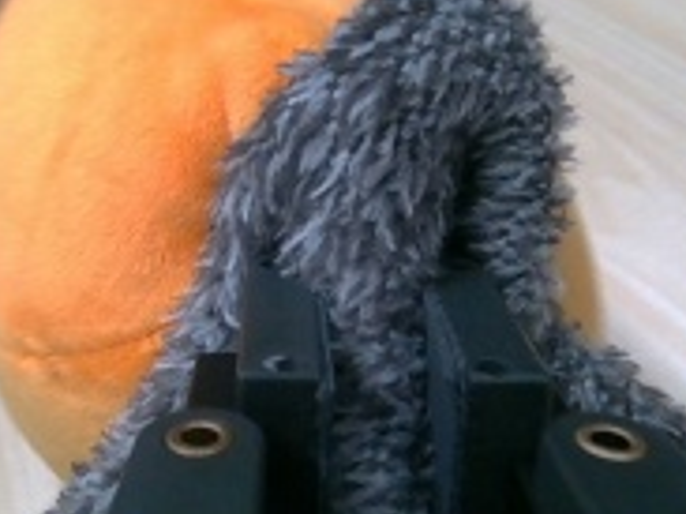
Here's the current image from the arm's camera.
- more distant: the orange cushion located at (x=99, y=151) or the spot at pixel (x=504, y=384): orange cushion located at (x=99, y=151)
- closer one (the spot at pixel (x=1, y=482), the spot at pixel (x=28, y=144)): spot at pixel (x=28, y=144)
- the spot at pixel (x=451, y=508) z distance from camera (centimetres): 8
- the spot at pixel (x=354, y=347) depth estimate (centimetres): 9
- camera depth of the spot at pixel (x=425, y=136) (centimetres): 9
